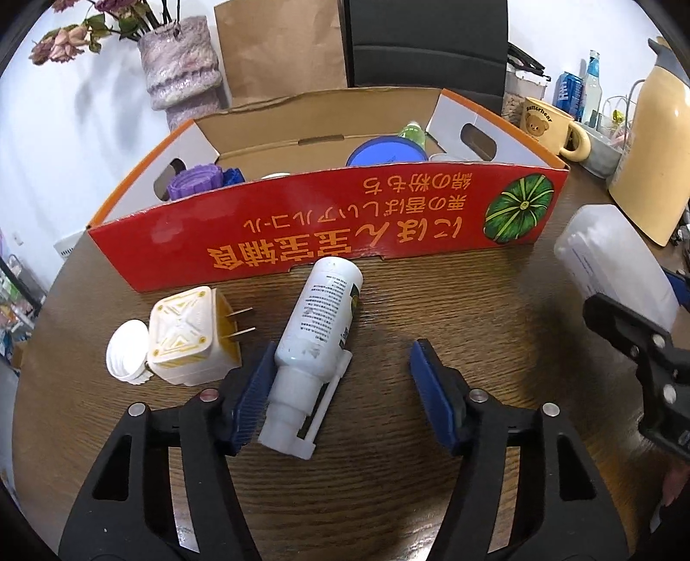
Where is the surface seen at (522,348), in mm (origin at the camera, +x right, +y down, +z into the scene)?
(101, 42, 121)

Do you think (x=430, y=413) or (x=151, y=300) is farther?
(x=151, y=300)

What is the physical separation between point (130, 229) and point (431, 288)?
0.603ft

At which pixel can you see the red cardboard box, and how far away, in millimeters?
(328,242), 148 millimeters

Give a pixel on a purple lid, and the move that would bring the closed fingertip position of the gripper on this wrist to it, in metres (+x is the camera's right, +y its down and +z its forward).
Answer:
(194, 184), offset (-0.124, -0.109, 0.058)

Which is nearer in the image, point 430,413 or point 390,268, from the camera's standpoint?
point 430,413

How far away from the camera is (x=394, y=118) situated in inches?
11.53

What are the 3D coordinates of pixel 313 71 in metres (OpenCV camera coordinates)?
(-0.046, -0.312, 0.324)

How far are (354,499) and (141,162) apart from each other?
0.28m

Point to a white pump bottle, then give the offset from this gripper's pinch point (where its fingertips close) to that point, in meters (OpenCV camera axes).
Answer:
(315, 341), offset (-0.011, -0.007, -0.024)

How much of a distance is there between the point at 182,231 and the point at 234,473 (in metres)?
0.13

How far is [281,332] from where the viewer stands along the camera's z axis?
13.9 centimetres

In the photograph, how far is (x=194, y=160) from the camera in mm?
249

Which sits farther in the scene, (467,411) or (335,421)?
(335,421)

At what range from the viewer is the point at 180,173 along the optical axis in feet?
0.68

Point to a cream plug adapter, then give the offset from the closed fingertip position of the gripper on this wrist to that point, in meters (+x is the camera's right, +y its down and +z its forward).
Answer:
[186,341], offset (-0.071, -0.004, -0.028)

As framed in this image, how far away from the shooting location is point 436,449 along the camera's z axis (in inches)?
3.71

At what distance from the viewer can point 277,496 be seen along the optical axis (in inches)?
3.29

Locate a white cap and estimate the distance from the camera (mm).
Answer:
(125, 358), 112 mm

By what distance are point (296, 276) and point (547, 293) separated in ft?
0.56

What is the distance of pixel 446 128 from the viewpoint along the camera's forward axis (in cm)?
26.3

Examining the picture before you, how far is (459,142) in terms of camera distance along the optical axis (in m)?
0.24
